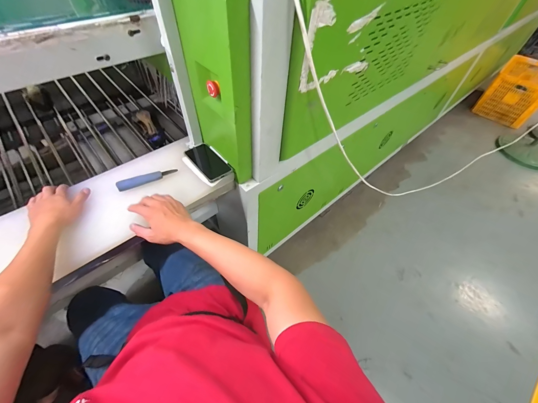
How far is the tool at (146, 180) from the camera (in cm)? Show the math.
Edge pixels: (116, 187), (177, 169)
True span across the line of sight ≈ 17.8 cm
Span in the image = √((177 − 116)² + (187 − 169)²) = 64 px
Focal length ≈ 240 px
Distance = focal length × true span / span in the image = 240 × 17.8 / 64 = 66.8 cm
